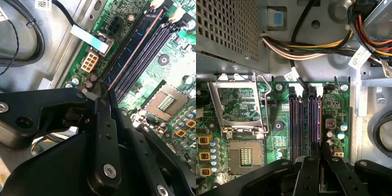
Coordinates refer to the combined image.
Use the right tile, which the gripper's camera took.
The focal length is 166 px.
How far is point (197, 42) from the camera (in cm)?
6.4
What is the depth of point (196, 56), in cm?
7.3
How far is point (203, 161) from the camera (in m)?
0.189
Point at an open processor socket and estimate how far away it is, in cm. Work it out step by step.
Pixel: (246, 155)
Opposite edges: (229, 157), (263, 157)
Size in pixels = 263 - 229 = 34 px
Actual size ≈ 3.9 cm
Depth = focal length × actual size / size in pixels = 166 × 3.9 / 34 = 19.0 cm
